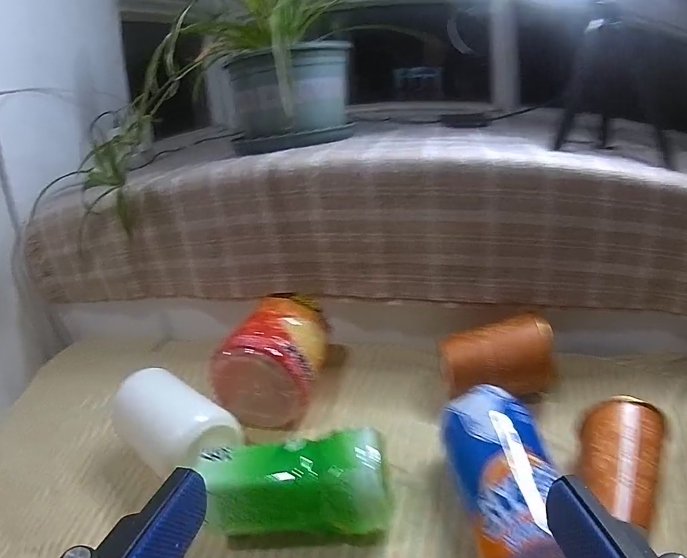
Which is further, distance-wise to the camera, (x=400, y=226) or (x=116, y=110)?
(x=116, y=110)

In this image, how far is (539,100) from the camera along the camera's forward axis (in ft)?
2.966

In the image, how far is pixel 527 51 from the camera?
2.802 ft

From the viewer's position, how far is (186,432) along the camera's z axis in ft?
0.804

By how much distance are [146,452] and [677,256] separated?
1.541 feet

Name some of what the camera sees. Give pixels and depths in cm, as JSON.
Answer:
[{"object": "green cup", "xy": [298, 489], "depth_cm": 20.9}, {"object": "white cup", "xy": [169, 423], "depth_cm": 25.2}, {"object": "blue-and-orange cup", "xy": [510, 489], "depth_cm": 18.2}, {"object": "red-orange cup", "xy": [268, 371], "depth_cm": 30.3}]

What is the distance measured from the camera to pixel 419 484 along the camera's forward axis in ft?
0.848

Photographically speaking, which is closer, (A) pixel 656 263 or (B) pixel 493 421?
(B) pixel 493 421

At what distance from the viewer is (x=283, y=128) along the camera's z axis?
431mm

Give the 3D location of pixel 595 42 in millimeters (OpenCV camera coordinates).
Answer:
(232, -246, 297)

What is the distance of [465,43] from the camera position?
0.915m

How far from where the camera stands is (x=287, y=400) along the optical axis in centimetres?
31.0

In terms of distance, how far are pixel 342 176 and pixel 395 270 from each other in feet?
0.313

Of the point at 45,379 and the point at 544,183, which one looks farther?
the point at 45,379

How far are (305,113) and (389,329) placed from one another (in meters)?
0.251

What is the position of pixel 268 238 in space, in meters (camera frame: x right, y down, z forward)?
(-0.070, -0.038, 0.379)

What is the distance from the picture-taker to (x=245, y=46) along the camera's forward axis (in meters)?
0.399

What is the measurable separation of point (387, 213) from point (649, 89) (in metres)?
0.295
